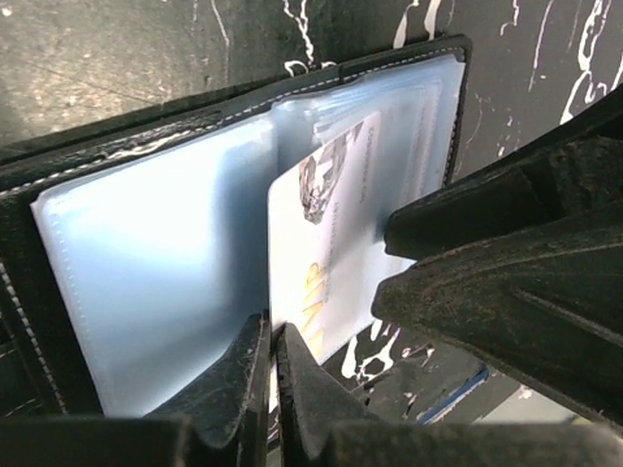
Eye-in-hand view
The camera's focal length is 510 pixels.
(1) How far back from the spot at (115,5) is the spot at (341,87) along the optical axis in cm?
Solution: 4.5cm.
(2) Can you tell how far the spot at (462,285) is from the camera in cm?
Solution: 13.3cm.
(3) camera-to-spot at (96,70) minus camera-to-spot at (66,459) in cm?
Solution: 7.1cm.
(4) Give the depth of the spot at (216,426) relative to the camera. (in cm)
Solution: 7.1cm.
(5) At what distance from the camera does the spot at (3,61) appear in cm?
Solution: 8.9cm.
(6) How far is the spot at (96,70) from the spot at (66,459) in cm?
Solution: 9.0cm.
